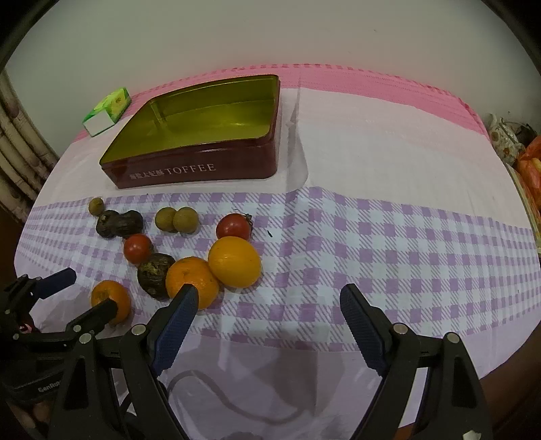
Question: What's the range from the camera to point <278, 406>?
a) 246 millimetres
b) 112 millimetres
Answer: b

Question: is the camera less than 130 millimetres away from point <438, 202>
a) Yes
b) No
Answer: b

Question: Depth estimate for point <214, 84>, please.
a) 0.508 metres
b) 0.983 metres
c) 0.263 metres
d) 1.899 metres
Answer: c

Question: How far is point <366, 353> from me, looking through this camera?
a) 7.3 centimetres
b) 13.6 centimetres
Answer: a

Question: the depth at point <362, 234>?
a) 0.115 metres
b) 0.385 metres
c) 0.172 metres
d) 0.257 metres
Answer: c

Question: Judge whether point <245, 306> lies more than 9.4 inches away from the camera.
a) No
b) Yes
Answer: a

